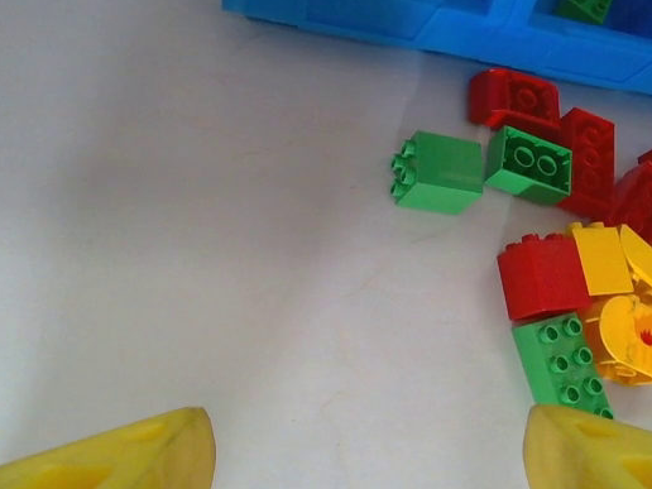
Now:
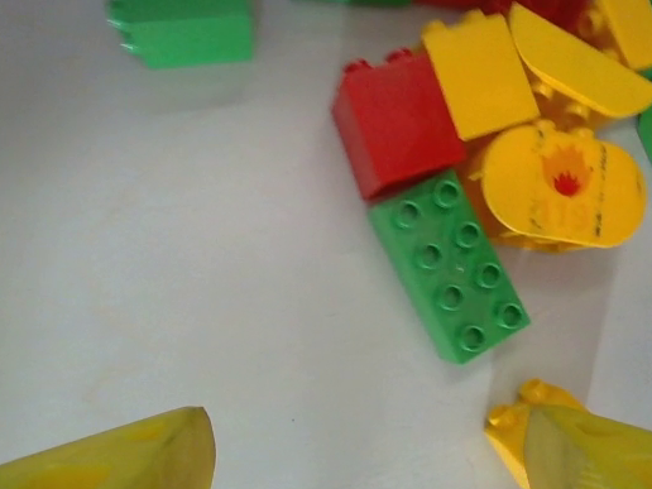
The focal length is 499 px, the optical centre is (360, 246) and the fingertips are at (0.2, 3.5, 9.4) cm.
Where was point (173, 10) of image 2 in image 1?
[442, 181]
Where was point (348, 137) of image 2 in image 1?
[512, 277]
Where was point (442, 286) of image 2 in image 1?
[566, 385]
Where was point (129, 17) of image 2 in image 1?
[418, 178]
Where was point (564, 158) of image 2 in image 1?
[646, 321]
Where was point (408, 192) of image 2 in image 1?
[549, 320]
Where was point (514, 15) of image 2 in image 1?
[623, 230]
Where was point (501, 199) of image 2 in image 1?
[609, 337]
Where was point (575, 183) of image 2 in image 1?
out of view
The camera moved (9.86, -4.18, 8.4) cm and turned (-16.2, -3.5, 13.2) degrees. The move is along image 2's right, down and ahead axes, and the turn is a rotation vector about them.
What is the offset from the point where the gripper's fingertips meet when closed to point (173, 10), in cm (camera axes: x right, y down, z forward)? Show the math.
In image 1: (442, 181)
Lens distortion: small
Corrected for the turn = (442, 181) rotated by (16.2, 3.5, -13.2) degrees = (446, 4)
Parallax in x = 446 - 173 = 273 px
Pixels from centre = 446 - 360 = 86 px
Depth = (focal length * move right - pixels from centre * move ahead) / parallax = (499 * 9.86 - 86 * 8.4) / 273 = (4920.14 - 722.4) / 273 = 4197.74 / 273 = 15.4 cm
Right of the camera = (x - centre x) * depth / focal length = (173 - 360) * 15.4 / 499 = -5.8 cm
Down from the camera = (y - centre y) * depth / focal length = (10 - 246) * 15.4 / 499 = -7.3 cm
Offset = (right, down, depth) - fingertips = (-5.8, -7.3, 15.4) - (0.2, 3.5, 9.4) = (-6.0, -10.8, 6.0) cm
Between the fingers? no
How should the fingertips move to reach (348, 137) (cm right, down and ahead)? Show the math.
In image 1: (512, 277)
Lens distortion: small
Corrected for the turn = (512, 277) rotated by (16.2, 3.5, -13.2) degrees = (538, 93)
Parallax in x = 538 - 348 = 190 px
Pixels from centre = 538 - 360 = 178 px
Depth = (focal length * move right - pixels from centre * move ahead) / parallax = (499 * 9.86 - 178 * 8.4) / 190 = (4920.14 - 1495.2) / 190 = 3424.94 / 190 = 18.0 cm
Right of the camera = (x - centre x) * depth / focal length = (348 - 360) * 18.0 / 499 = -0.4 cm
Down from the camera = (y - centre y) * depth / focal length = (137 - 246) * 18.0 / 499 = -3.9 cm
Offset = (right, down, depth) - fingertips = (-0.4, -3.9, 18.0) - (0.2, 3.5, 9.4) = (-0.6, -7.4, 8.6) cm
Between the fingers? no
